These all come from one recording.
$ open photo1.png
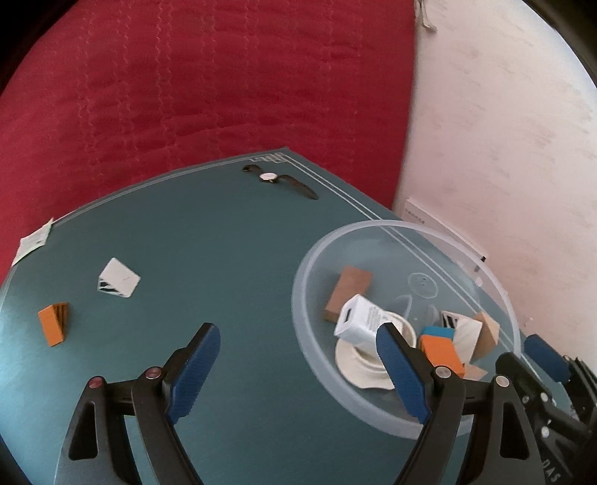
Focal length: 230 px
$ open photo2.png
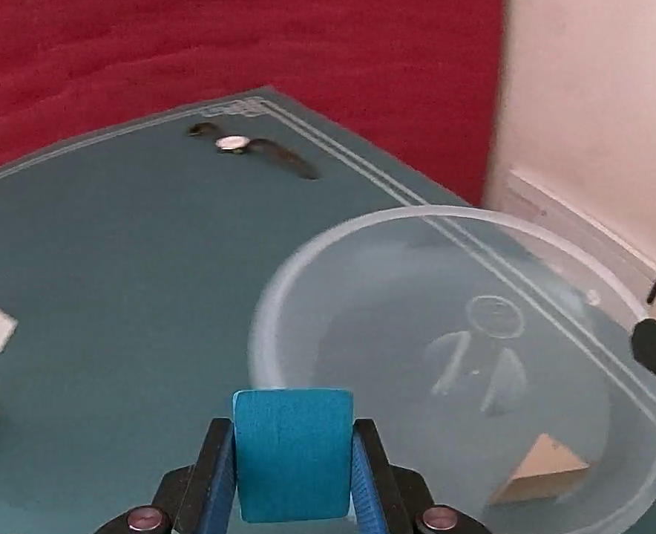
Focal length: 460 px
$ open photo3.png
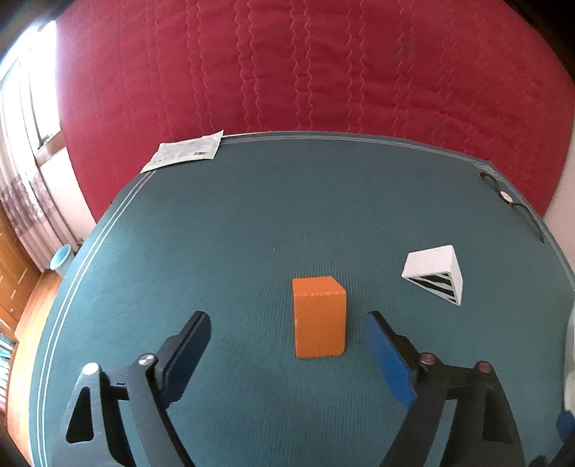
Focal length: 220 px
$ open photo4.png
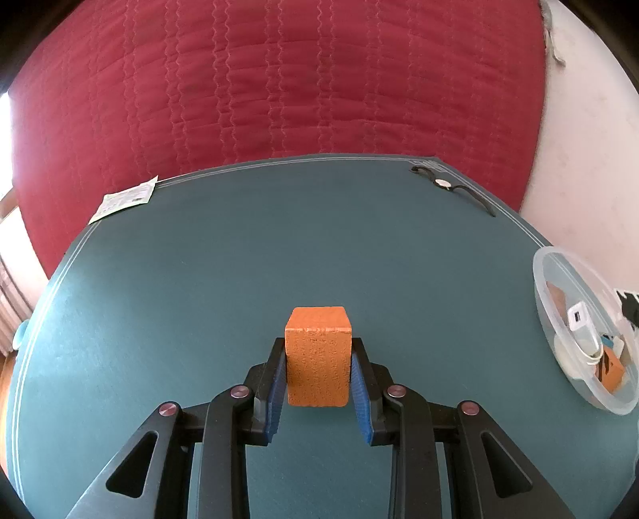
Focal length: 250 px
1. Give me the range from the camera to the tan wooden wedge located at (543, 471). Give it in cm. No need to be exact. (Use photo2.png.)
about 15 cm
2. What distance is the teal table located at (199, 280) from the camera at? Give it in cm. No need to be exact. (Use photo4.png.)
about 20 cm
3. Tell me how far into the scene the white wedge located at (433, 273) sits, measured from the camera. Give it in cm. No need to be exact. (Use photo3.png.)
about 13 cm
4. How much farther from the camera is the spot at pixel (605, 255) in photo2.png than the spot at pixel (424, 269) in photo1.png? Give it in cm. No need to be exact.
50 cm
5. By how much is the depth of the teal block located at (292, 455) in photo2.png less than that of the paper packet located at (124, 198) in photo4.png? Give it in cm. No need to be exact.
22 cm
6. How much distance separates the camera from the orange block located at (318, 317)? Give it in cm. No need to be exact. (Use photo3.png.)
about 12 cm
